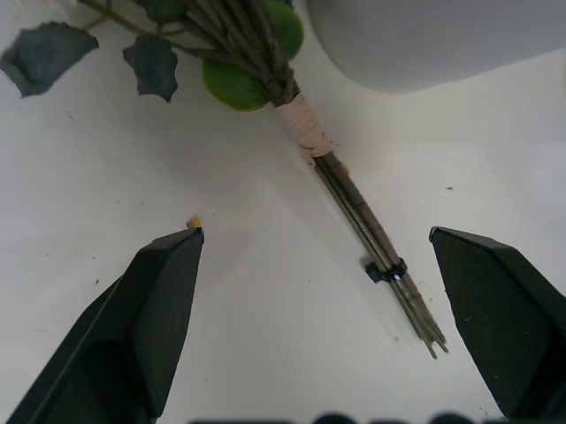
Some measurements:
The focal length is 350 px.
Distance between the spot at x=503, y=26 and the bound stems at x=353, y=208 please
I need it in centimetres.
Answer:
Best guess: 8.7 cm.
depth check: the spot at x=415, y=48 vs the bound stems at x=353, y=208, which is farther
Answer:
The bound stems at x=353, y=208 is further away.
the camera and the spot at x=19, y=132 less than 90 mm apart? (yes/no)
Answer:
no
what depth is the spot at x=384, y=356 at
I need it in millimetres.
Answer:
About 181 mm.
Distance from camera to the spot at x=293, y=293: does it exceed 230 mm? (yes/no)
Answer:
no
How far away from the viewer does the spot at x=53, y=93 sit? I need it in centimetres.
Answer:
The depth is 13.6 cm.
